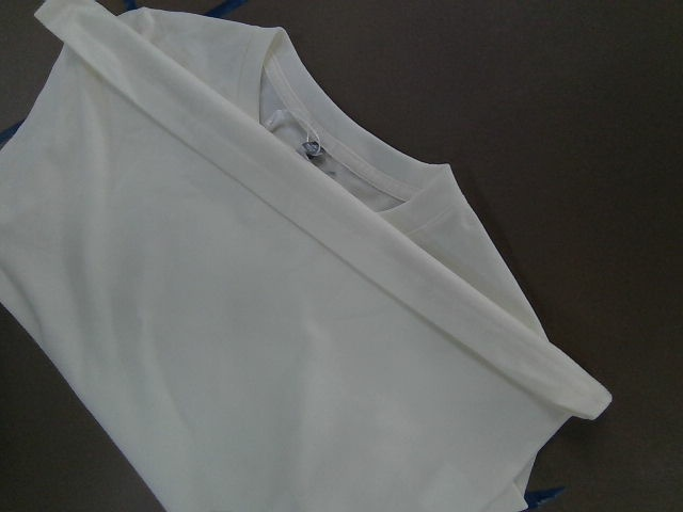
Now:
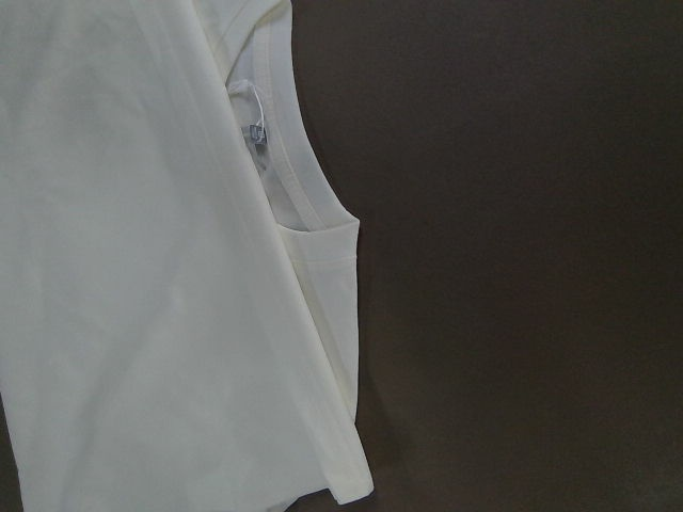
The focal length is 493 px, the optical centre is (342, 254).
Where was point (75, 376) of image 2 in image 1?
[109, 351]
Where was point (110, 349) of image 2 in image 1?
[142, 326]
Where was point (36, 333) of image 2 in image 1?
[73, 311]
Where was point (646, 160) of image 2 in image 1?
[655, 148]
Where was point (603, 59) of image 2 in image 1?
[616, 50]
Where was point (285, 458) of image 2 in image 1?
[307, 428]
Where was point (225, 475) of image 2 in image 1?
[251, 444]
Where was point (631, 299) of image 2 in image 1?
[638, 280]
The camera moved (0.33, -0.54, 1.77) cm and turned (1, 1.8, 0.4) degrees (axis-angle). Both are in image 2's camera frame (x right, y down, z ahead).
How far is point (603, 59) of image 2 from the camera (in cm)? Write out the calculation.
In image 1: (616, 50)
Lens distortion: small
With the camera's turn undone = (616, 50) rotated by (-1, -1.8, -0.4) degrees = (593, 61)
Parallax in x = 593 - 603 = -10 px
Pixels from centre = 593 - 342 = 251 px
Depth = (focal length × move right - pixels from centre × move ahead) / parallax = (493 × 0.33 - 251 × 1.77) / (-10) = (162.69 - 444.27) / (-10) = -281.58 / (-10) = 28.2 cm
